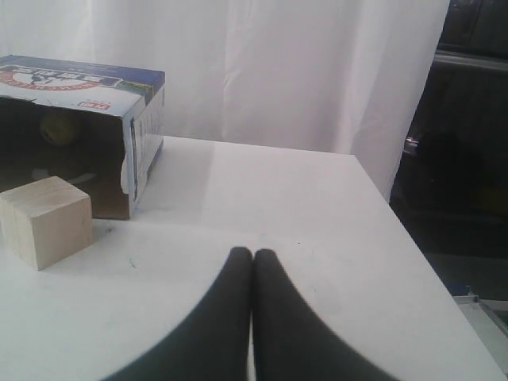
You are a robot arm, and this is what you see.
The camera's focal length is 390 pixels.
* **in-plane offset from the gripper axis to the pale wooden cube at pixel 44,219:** 190 millimetres to the left and 96 millimetres down
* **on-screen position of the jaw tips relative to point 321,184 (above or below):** below
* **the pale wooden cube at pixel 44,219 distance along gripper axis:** 229 millimetres
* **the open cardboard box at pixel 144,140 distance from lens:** 515 millimetres
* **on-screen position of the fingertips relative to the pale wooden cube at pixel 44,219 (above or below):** below
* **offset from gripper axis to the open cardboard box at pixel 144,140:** 137 millimetres to the left and 66 millimetres down
